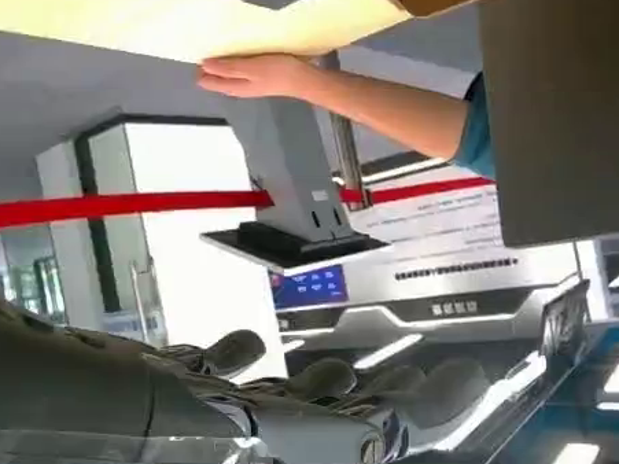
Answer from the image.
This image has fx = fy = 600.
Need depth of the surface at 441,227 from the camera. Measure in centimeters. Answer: About 682.1 centimeters.
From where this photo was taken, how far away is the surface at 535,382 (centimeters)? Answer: It's roughly 481.1 centimeters from the lens.
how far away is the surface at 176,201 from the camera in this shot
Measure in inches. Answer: 58.5 inches from the camera.
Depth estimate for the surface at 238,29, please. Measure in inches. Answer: I'd say 24.2 inches.
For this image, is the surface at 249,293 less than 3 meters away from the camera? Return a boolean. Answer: false
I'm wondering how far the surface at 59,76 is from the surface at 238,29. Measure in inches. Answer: It's about 98.8 inches.
